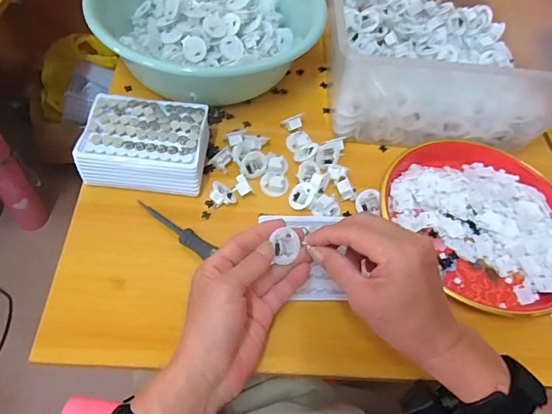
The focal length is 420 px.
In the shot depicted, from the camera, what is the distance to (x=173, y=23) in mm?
543

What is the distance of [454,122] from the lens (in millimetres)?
519

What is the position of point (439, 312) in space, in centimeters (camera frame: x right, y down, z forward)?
(12.3, 8.0, 32.7)

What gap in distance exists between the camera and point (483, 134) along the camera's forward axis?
53.1 centimetres

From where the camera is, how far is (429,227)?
1.570 ft

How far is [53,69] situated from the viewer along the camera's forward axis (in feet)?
2.943

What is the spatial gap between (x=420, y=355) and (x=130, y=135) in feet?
1.122

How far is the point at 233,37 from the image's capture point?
0.548 m

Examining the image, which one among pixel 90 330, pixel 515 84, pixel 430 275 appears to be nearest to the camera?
pixel 430 275

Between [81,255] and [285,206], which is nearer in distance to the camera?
[81,255]

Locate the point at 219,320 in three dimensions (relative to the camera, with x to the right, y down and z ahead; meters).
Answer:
(-0.043, 0.085, 0.311)

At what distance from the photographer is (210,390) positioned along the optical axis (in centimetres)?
30.7

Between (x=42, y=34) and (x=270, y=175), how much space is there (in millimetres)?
795

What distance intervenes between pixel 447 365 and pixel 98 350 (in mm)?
289

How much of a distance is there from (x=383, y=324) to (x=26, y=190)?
2.497 feet

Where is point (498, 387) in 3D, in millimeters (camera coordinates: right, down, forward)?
(159, 130, 313)

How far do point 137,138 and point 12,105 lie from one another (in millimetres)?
714

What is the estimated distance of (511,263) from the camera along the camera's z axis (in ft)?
1.505

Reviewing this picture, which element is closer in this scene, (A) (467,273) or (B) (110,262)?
(B) (110,262)

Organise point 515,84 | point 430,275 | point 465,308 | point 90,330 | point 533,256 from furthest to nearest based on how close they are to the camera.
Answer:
point 515,84 > point 533,256 > point 465,308 > point 90,330 > point 430,275

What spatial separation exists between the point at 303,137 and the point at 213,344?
0.291 meters

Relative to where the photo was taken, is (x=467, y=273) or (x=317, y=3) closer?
(x=467, y=273)

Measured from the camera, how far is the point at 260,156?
486 millimetres
